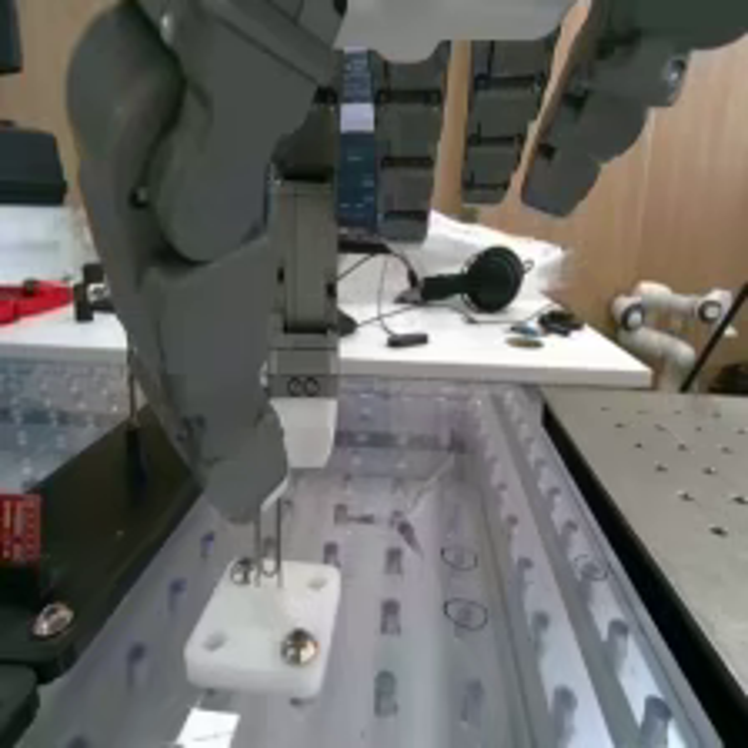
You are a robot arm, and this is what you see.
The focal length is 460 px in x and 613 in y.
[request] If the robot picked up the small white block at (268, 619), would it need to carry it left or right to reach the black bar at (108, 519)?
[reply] left
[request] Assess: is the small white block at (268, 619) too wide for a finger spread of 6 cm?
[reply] no
